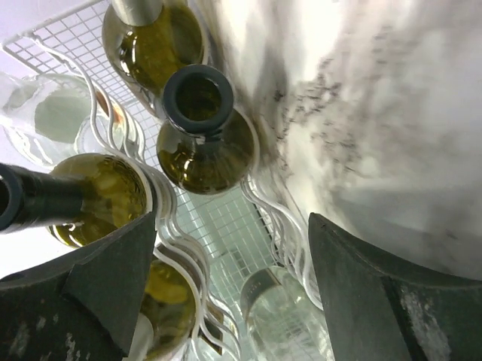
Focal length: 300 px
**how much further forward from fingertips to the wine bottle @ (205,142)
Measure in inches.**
0.6in

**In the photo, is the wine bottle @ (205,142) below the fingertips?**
no

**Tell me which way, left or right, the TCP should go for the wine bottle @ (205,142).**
left

